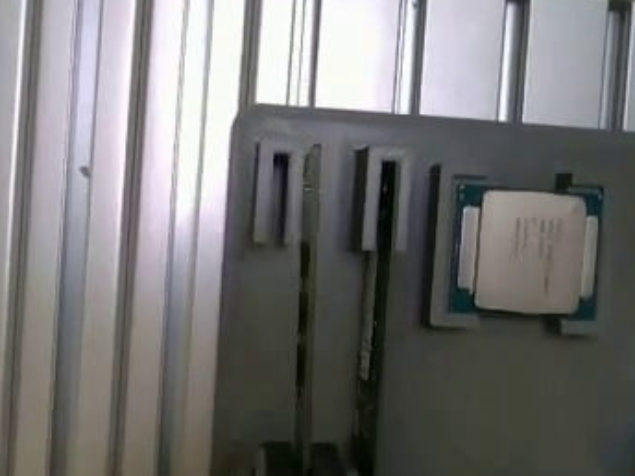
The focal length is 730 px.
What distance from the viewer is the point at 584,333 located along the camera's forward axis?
265 mm

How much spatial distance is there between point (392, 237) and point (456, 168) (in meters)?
0.041

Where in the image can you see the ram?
[303, 316]

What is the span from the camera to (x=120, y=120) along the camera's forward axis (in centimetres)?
26.3

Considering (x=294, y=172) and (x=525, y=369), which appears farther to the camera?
(x=525, y=369)

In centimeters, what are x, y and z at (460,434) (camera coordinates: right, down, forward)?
(5.2, 7.2, 27.0)

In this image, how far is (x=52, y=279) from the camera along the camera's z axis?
10.19 inches

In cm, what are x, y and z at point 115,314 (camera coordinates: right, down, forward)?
(-7.4, 2.8, 26.2)

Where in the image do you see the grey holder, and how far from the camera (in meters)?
(521, 436), 0.273 meters

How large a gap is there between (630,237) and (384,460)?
0.399 ft

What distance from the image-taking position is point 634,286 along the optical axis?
279mm

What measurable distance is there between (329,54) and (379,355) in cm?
11.1

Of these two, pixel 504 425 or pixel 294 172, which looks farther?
pixel 504 425

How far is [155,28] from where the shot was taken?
0.264m

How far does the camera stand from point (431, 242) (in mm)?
264

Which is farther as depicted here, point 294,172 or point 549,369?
point 549,369

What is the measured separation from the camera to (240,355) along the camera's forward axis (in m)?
0.260

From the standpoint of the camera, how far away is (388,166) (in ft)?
0.804

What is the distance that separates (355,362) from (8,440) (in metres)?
0.130
